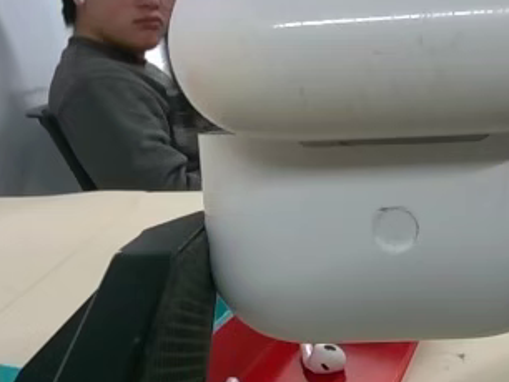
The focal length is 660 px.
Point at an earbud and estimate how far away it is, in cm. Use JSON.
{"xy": [321, 357], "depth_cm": 31.7}
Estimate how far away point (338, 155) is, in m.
0.081
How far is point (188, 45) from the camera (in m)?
0.073
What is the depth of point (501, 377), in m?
0.325
